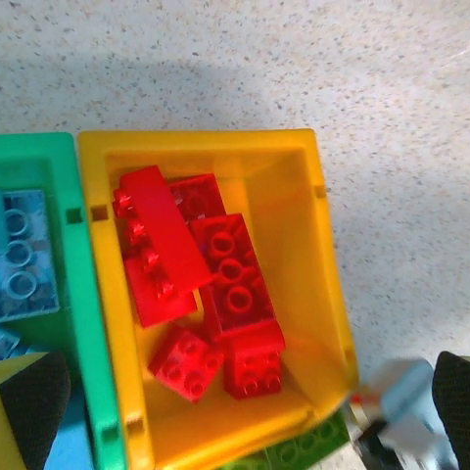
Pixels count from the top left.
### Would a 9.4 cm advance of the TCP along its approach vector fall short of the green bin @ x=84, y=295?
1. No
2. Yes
1

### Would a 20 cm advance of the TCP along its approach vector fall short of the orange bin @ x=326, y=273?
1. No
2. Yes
1

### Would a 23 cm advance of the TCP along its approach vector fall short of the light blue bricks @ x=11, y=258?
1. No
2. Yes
1

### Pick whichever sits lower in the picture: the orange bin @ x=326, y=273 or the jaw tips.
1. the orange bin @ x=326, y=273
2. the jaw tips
2

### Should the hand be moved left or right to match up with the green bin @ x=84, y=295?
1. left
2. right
1

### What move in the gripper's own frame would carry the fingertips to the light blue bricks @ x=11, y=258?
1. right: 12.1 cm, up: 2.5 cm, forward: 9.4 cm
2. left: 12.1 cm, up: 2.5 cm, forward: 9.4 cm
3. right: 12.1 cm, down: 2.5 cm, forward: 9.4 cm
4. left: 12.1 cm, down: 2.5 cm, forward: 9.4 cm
4

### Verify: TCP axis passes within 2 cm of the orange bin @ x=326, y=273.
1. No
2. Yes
1

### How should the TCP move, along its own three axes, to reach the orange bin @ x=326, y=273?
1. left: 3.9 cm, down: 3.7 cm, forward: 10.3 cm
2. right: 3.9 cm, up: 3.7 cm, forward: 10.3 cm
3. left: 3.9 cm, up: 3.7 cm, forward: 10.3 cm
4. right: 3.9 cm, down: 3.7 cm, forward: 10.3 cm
4

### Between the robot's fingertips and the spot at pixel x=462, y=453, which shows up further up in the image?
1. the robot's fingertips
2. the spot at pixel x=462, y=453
1

